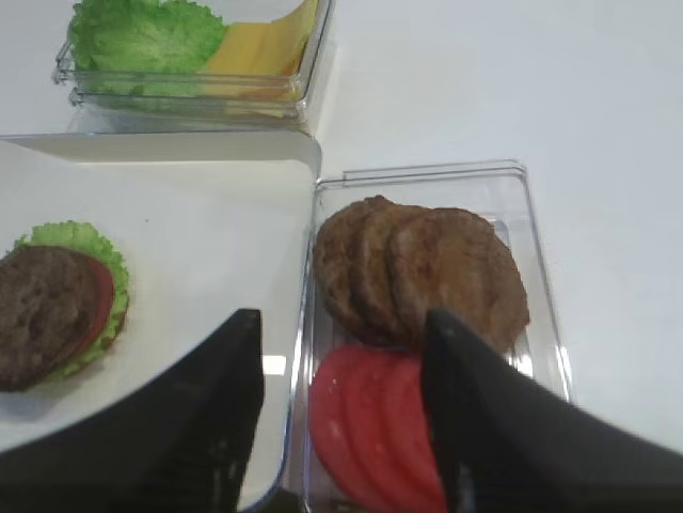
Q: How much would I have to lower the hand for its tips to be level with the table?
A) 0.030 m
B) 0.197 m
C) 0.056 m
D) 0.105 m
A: B)
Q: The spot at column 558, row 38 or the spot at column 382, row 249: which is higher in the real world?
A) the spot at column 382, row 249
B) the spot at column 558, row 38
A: A)
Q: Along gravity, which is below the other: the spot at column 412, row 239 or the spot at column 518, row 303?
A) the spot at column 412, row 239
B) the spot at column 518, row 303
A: B)
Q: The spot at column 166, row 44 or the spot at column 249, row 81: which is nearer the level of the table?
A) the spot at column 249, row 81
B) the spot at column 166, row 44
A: B)
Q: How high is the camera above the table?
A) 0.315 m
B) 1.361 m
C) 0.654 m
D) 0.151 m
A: A)
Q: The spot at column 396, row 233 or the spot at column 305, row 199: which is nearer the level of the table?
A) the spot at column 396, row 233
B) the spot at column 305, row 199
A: B)
